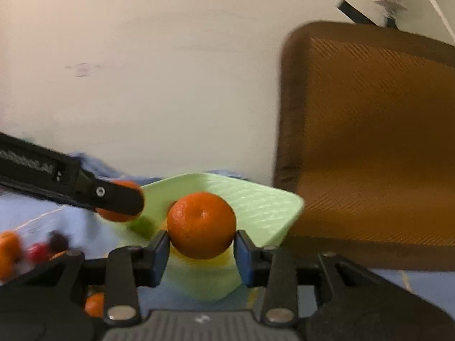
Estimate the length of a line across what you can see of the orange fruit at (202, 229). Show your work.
Actual span ≈ 3.6 cm
Edge pixels: (194, 193), (210, 258)
Span in the image = √((210 - 194)² + (258 - 193)²) = 67 px
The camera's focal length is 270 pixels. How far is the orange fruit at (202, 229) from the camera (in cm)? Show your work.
Distance = focal length · actual span / span in the image = 270 · 3.6 / 67 = 14.5 cm
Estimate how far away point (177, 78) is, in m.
0.389
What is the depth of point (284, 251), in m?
0.097
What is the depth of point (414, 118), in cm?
27.2
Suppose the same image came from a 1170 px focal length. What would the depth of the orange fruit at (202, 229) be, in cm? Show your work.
Distance = focal length · actual span / span in the image = 1170 · 3.6 / 67 = 62.9 cm
